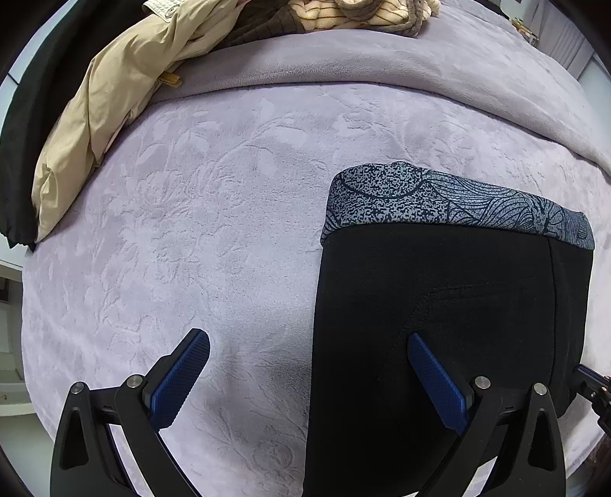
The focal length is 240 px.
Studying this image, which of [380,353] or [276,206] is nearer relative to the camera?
[380,353]

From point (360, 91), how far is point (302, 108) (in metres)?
0.065

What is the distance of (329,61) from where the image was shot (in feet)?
0.649

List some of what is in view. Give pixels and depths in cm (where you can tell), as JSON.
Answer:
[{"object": "beige jacket", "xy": [96, 114]}, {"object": "lilac blanket", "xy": [197, 214], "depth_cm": 18.1}]

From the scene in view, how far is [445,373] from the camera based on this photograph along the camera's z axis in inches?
2.62

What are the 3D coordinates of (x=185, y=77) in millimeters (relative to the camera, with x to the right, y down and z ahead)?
(-153, -221, 219)

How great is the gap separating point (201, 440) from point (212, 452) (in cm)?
1.4

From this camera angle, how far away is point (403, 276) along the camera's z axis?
0.346 ft

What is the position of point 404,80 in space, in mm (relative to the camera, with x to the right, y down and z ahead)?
(105, -182, 194)

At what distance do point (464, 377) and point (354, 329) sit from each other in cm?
5.5

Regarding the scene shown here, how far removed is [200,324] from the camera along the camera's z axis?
15.9 centimetres

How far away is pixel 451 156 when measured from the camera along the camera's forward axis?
173 millimetres

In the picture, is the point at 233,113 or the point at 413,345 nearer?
the point at 413,345

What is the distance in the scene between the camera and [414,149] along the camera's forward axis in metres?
0.178

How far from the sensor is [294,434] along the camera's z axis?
0.133m

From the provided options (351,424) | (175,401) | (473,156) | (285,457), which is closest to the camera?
(175,401)

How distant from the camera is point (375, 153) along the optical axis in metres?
0.181

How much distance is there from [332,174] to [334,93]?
0.104 metres
